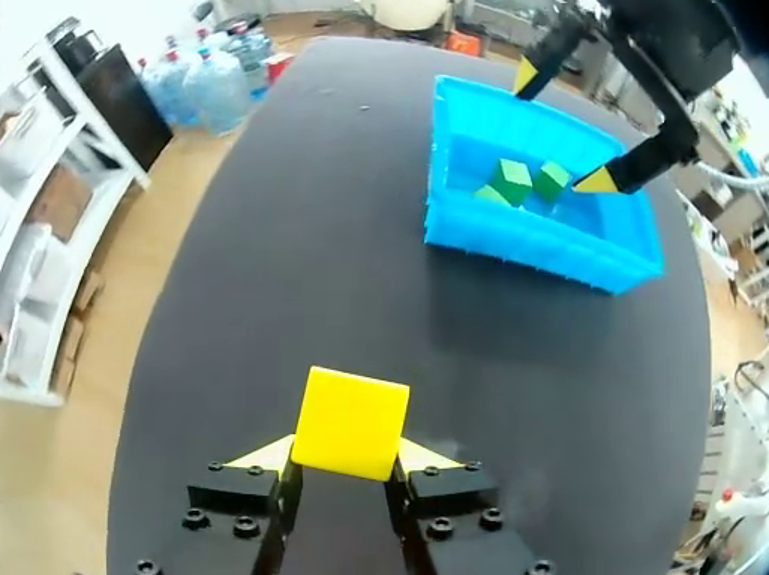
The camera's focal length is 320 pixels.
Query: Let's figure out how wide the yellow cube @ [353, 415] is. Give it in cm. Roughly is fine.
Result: 3cm
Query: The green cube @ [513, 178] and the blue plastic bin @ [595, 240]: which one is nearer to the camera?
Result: the blue plastic bin
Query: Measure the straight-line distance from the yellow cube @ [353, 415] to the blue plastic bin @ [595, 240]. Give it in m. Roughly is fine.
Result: 0.22m
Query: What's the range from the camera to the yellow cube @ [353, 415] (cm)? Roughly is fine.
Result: 9cm
